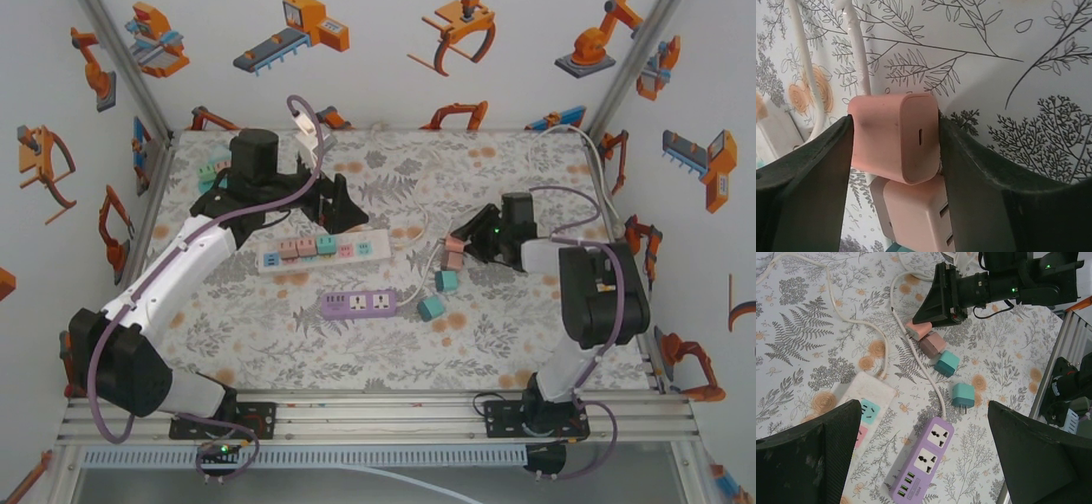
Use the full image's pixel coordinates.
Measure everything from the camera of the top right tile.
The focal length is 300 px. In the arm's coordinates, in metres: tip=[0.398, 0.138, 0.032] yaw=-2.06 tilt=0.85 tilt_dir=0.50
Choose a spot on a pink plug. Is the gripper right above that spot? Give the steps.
Pink plug: pixel (894, 137)
Where the gripper would land: (896, 125)
Error right in the picture ≈ 0.010 m
Error up in the picture ≈ 0.002 m
Picture right, in the arm's axes = (cos(yaw), sin(yaw)) = (cos(-2.06), sin(-2.06)) = (-0.470, -0.883)
Picture up, in the arm's axes = (-sin(yaw), cos(yaw)) = (0.883, -0.470)
Move = error right × picture right + error up × picture up = 0.010 × (-0.470, -0.883) + 0.002 × (0.883, -0.470) = (-0.003, -0.010) m
Target = tip + move = (0.398, 0.138) + (-0.003, -0.010) = (0.395, 0.128) m
Length of the move = √((-0.003)² + (-0.010)²) = 0.010 m
Lined up (within 0.02 m)? 0.010 < 0.02, so yes
